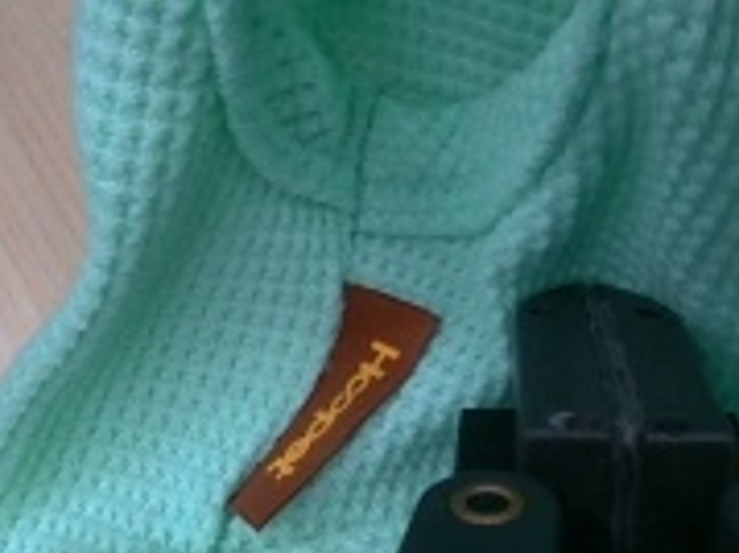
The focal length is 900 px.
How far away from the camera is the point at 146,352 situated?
0.336 feet

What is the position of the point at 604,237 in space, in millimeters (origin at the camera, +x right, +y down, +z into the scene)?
(25, -4, 94)

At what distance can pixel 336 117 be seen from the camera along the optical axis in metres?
0.100

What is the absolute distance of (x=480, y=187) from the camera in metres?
0.097

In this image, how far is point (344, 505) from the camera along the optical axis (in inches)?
3.76

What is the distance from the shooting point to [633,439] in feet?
0.230

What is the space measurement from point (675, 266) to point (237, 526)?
0.053 meters

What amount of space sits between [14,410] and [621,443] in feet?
0.213

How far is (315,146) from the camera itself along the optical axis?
0.101m

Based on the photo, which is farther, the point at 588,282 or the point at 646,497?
the point at 588,282

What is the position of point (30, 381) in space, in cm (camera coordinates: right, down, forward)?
(-3.6, 1.1, 10.2)

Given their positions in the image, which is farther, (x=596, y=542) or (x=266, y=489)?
(x=266, y=489)

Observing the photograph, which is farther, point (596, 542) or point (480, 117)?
point (480, 117)

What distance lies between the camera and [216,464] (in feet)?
0.322

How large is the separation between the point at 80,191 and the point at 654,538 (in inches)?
4.04

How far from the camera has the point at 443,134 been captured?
0.101m

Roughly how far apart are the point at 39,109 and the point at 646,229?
10.3 cm

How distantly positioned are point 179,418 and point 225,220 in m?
0.022

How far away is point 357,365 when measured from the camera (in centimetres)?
9.9

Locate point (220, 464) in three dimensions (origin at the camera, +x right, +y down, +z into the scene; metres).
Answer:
(-0.015, 0.020, 0.098)
